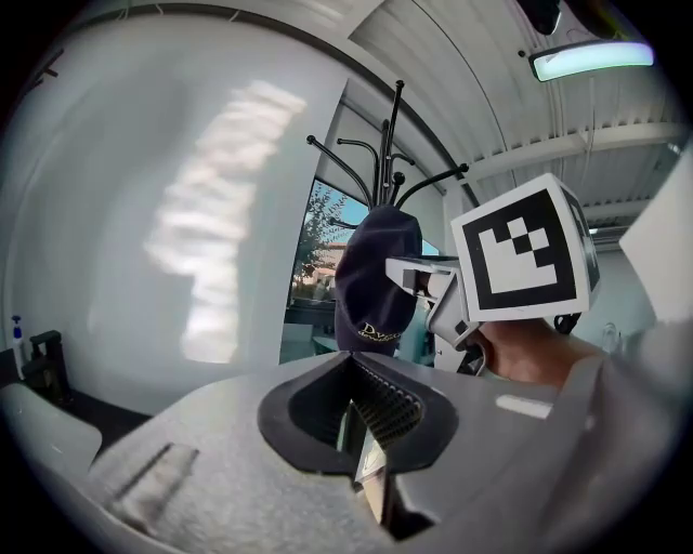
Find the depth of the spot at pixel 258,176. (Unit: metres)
0.412 m

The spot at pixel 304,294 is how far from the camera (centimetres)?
75.8 cm

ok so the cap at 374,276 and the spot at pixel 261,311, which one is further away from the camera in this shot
The spot at pixel 261,311

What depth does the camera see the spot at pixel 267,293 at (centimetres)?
42.7 cm

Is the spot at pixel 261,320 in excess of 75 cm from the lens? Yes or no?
No

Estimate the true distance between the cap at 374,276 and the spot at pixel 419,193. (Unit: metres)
1.526 m

